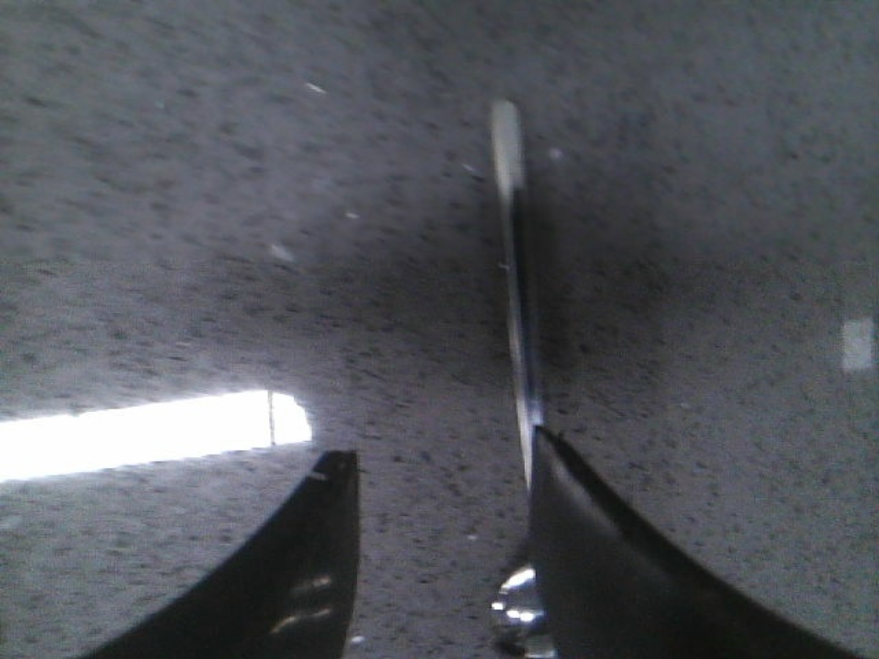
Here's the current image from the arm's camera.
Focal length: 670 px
### How far forward until the jaws are level with the thin shiny utensil handle at x=504, y=116?
A. 116 mm
B. 243 mm
A

### sideways move needed to align with the thin shiny utensil handle at x=504, y=116?
Right: 17 mm

### How should the TCP move vertically in its camera image, up or down, to point straight at the thin shiny utensil handle at x=504, y=116?
A. up
B. down
A

